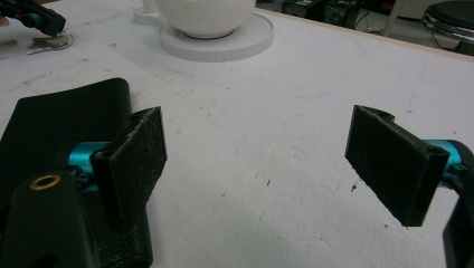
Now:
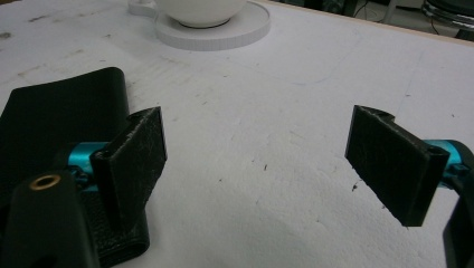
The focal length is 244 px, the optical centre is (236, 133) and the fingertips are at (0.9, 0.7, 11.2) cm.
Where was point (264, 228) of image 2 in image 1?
[267, 245]
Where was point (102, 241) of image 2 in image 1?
[106, 258]
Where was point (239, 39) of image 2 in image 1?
[243, 51]
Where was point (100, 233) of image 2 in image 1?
[104, 250]
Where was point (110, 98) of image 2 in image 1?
[114, 110]
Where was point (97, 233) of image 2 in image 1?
[102, 250]
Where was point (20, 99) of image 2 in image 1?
[26, 109]
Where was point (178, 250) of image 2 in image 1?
[181, 267]
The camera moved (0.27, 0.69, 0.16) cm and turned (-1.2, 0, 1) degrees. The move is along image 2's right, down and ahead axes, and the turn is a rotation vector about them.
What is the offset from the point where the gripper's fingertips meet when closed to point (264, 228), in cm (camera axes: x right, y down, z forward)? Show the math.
Same point in image 1: (267, 245)
Lens distortion: small, but the shift is too small to rely on once the turn is undone
Estimated depth ≈ 13.9 cm
Right of the camera = (x - centre x) × depth / focal length = (264 - 236) × 13.9 / 244 = 1.6 cm
Down from the camera = (y - centre y) × depth / focal length = (228 - 133) × 13.9 / 244 = 5.4 cm
From the fingertips = (right, down, depth) - fingertips = (1.6, 5.4, 13.9) - (0.9, 0.7, 11.2) = (0.7, 4.7, 2.7) cm
Between the fingers? no
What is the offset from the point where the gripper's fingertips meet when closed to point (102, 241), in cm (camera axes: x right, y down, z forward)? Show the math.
Same point in image 1: (106, 258)
Lens distortion: small
With the camera's turn undone = (106, 258) rotated by (1.2, 0, -1) degrees = (109, 254)
Disparity in y = 254 - 241 = 13 px
Pixels from centre = 254 - 133 = 121 px
Depth = (focal length × move down - pixels from centre × move ahead) / disparity = (244 × 0.69 - 121 × 0.16) / 13 = (168.36 - 19.36) / 13 = 149 / 13 = 11.5 cm
Right of the camera = (x - centre x) × depth / focal length = (102 - 236) × 11.5 / 244 = -6.3 cm
Down from the camera = (y - centre y) × depth / focal length = (241 - 133) × 11.5 / 244 = 5.1 cm
From the fingertips = (right, down, depth) - fingertips = (-6.3, 5.1, 11.5) - (0.9, 0.7, 11.2) = (-7.2, 4.4, 0.3) cm
Between the fingers? no
